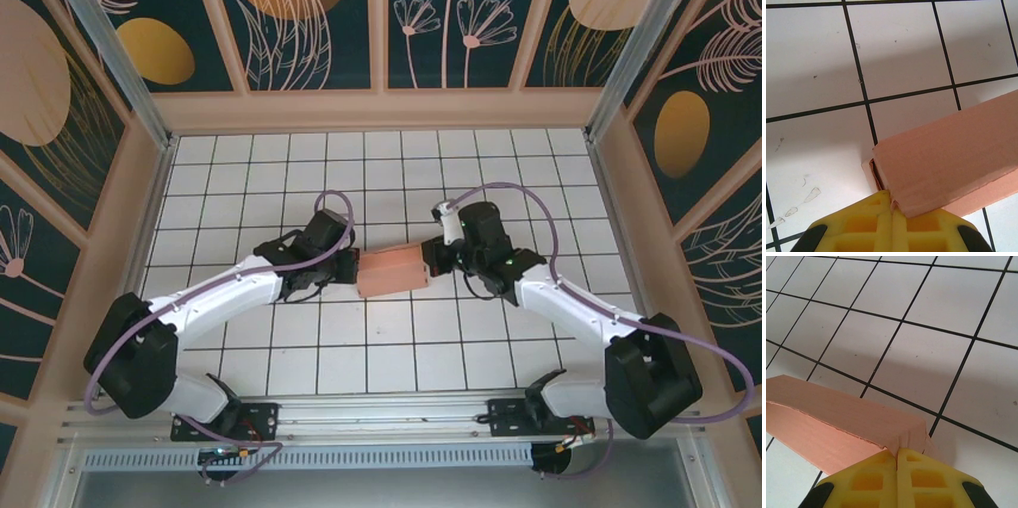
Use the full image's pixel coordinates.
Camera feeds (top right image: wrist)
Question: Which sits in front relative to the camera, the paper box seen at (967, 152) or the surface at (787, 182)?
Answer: the paper box seen at (967, 152)

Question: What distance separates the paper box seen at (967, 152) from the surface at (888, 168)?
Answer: ~0.036 meters

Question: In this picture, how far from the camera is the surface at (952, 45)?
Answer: ~0.235 meters

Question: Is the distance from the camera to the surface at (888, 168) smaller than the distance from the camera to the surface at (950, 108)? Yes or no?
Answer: yes

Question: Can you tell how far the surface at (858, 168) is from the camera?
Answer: ~0.191 meters

